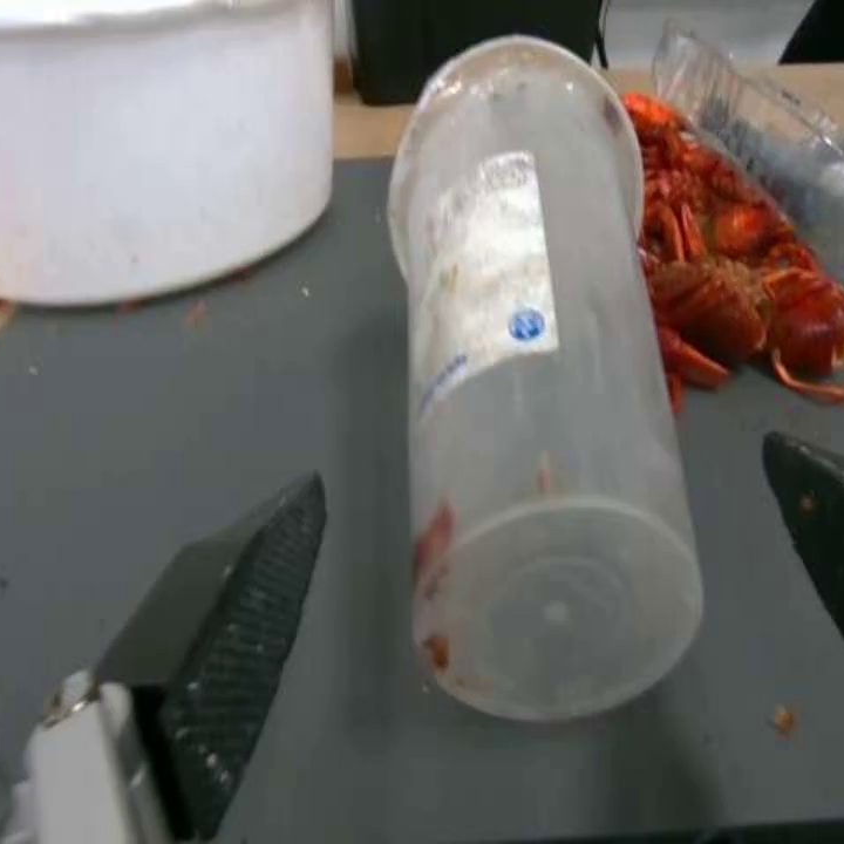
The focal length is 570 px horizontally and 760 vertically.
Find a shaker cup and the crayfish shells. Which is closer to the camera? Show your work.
Shaker cup: pixel (540, 399), depth ≈ 10.7 cm
Crayfish shells: pixel (741, 293), depth ≈ 21.4 cm
Depths: 10.7 < 21.4
Closer to the camera: shaker cup
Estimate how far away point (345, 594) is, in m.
0.157
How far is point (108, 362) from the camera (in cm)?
23.2
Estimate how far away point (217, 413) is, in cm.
21.0
